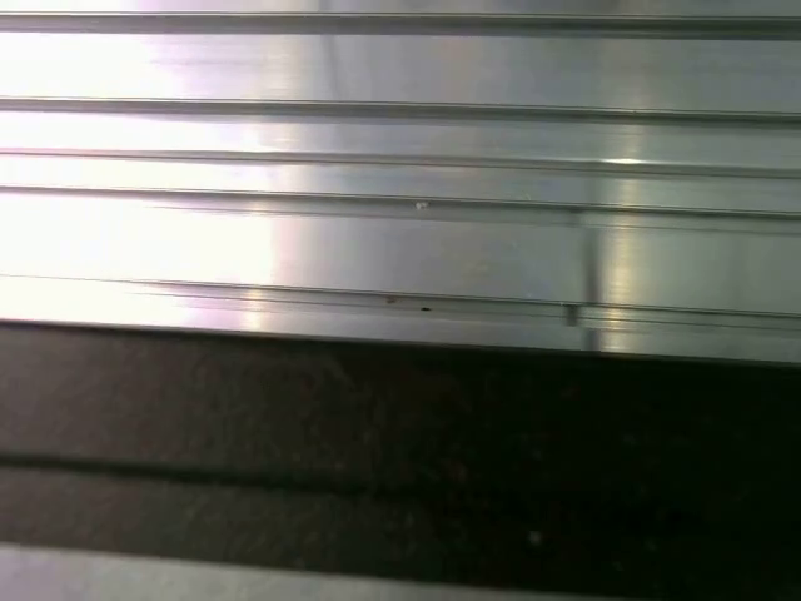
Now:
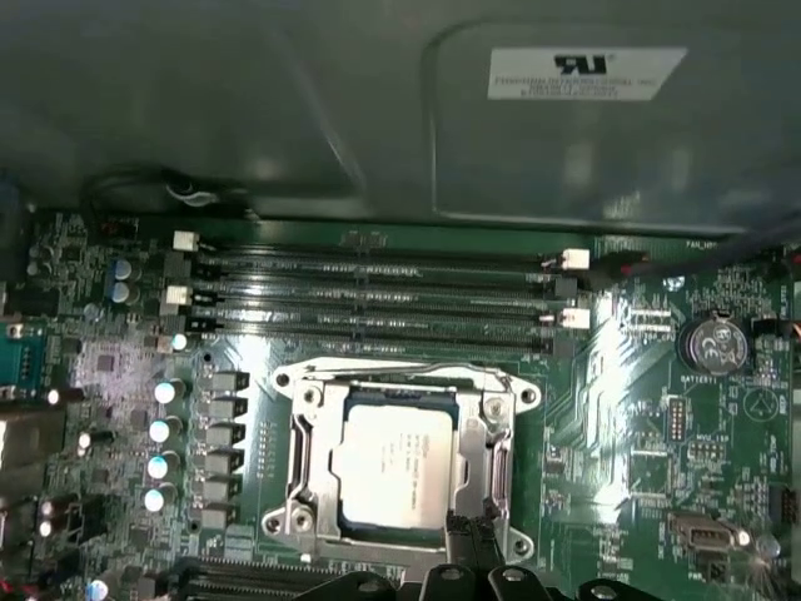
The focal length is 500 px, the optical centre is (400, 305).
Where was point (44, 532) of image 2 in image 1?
out of view
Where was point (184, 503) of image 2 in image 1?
out of view
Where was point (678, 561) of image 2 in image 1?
out of view
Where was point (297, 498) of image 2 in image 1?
out of view
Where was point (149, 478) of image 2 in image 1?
out of view
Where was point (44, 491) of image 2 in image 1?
out of view
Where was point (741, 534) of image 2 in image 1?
out of view
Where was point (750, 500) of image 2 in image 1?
out of view
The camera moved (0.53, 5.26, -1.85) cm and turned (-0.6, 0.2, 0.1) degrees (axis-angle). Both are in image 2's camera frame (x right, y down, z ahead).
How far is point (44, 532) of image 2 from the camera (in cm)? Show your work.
In image 1: out of view, so can't triangulate
Estimated depth ≈ 18.6 cm
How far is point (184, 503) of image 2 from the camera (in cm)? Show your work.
In image 1: out of view, so can't triangulate
Estimated depth ≈ 19.4 cm
